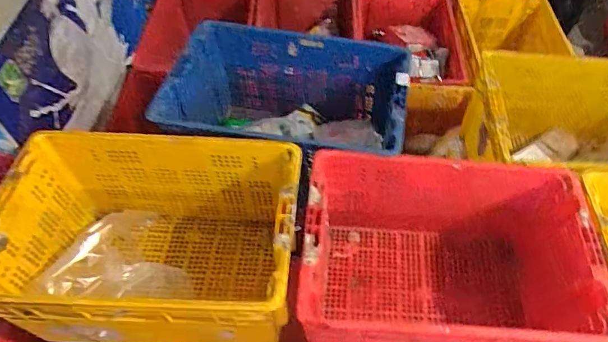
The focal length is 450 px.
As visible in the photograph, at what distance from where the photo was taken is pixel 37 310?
2.806ft

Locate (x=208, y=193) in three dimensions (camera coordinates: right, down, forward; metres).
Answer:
(-0.235, 0.058, 1.155)

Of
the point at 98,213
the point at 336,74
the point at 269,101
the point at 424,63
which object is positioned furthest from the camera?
the point at 424,63

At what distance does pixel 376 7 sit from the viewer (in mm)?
1985

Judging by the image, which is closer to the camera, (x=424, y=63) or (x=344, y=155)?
(x=344, y=155)

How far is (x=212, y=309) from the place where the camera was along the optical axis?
0.79 meters

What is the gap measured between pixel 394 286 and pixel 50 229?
0.80 meters

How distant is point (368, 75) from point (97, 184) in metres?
0.78

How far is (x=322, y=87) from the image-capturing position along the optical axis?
1.43m

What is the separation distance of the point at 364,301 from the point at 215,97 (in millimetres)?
874

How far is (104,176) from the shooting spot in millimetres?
1116

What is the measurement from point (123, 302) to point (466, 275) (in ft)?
2.52

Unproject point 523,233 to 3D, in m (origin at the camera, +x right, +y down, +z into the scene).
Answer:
(0.544, 0.155, 1.046)

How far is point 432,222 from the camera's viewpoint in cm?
113.5

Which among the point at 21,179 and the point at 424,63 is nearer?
the point at 21,179

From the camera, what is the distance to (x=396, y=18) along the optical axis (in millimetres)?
2058

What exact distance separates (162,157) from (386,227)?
57.8 centimetres

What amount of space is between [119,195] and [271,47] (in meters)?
0.56

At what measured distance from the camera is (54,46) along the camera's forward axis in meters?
1.16

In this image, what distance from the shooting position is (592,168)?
939mm

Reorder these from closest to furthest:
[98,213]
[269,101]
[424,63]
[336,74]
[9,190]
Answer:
1. [9,190]
2. [98,213]
3. [336,74]
4. [269,101]
5. [424,63]

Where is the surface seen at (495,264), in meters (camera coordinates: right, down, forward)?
(0.475, 0.230, 1.046)

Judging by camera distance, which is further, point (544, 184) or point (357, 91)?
point (357, 91)
